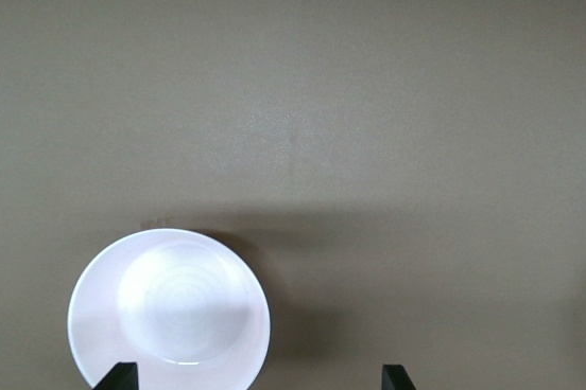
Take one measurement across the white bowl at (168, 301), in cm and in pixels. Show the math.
True size ≈ 12.0 cm
Edges: (86, 269), (254, 378)
Apparent size = √((254 − 86)² + (378 − 269)²) = 200 px
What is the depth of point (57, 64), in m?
0.27
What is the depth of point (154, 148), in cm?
27.8
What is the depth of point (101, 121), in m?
0.28
